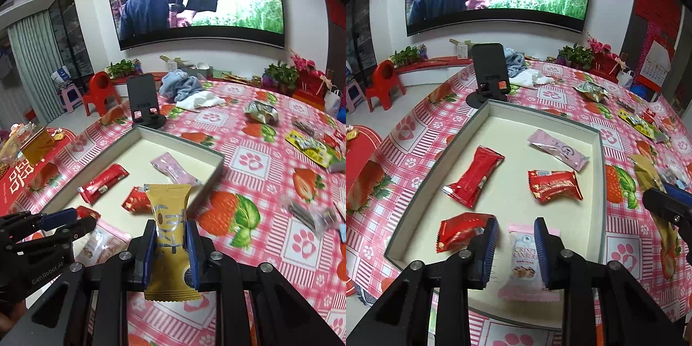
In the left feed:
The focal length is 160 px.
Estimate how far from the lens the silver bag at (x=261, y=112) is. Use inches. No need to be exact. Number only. 14
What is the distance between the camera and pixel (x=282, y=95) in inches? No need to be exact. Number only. 18
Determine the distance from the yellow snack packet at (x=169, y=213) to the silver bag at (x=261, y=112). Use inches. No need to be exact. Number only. 15
